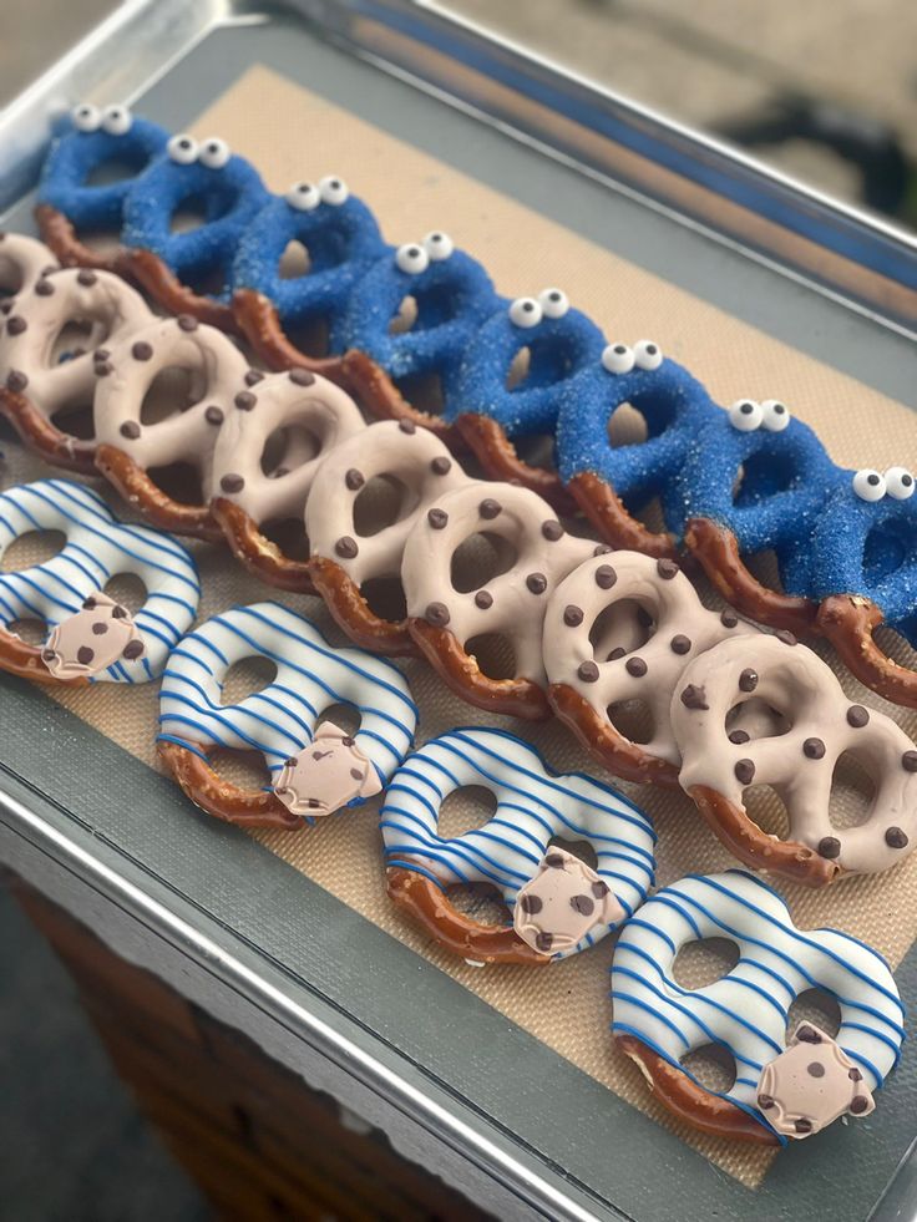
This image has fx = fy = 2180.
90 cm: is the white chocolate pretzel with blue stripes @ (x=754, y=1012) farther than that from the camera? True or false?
false
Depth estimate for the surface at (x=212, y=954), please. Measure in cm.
around 52.2 cm
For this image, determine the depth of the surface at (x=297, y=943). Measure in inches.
around 20.9 in
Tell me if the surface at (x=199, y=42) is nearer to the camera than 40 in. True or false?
true
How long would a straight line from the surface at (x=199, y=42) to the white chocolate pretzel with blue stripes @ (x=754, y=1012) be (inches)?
around 14.1 in
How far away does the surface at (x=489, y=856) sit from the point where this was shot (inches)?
around 20.7 in
